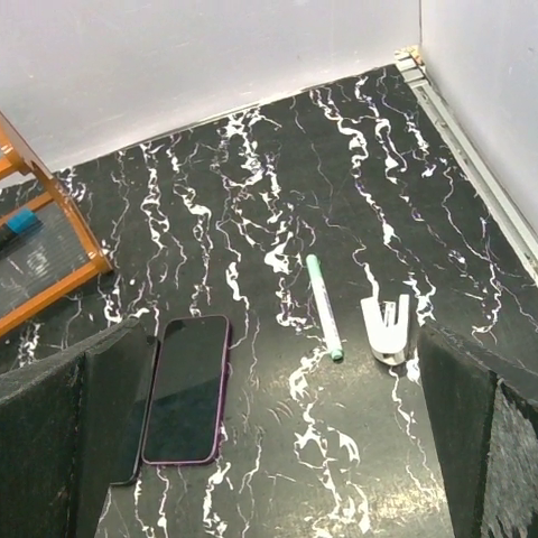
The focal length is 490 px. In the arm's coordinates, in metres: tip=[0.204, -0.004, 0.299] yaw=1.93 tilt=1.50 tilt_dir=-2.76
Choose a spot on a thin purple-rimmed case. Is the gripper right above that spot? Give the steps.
Thin purple-rimmed case: pixel (222, 386)
Where the gripper would land: (370, 508)
Gap right in the picture: about -0.129 m
Gap up in the picture: about 0.111 m
Picture right, in the arm's axes = (cos(yaw), sin(yaw)) = (cos(1.93), sin(1.93)) = (-0.352, 0.936)
Picture up, in the arm's axes = (-sin(yaw), cos(yaw)) = (-0.936, -0.352)
Move = gap right * picture right + gap up * picture up = -0.129 * (-0.352, 0.936) + 0.111 * (-0.936, -0.352) = (-0.058, -0.160) m
New position = tip + move = (0.204, -0.004) + (-0.058, -0.160) = (0.146, -0.164) m
Distance to move = sqrt((-0.058)^2 + (-0.160)^2) = 0.170 m
Lined up (within 0.02 m)? 0.170 >= 0.02, so no
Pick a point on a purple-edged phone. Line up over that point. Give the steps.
Purple-edged phone: pixel (186, 404)
Where the gripper would land: (370, 508)
Gap right in the picture: about -0.163 m
Gap up in the picture: about 0.096 m
Picture right, in the arm's axes = (cos(yaw), sin(yaw)) = (cos(1.93), sin(1.93)) = (-0.352, 0.936)
Picture up, in the arm's axes = (-sin(yaw), cos(yaw)) = (-0.936, -0.352)
Move = gap right * picture right + gap up * picture up = -0.163 * (-0.352, 0.936) + 0.096 * (-0.936, -0.352) = (-0.032, -0.186) m
New position = tip + move = (0.204, -0.004) + (-0.032, -0.186) = (0.172, -0.190) m
Distance to move = sqrt((-0.032)^2 + (-0.186)^2) = 0.189 m
Lined up before the move (within 0.02 m)? 0.189 >= 0.02, so no
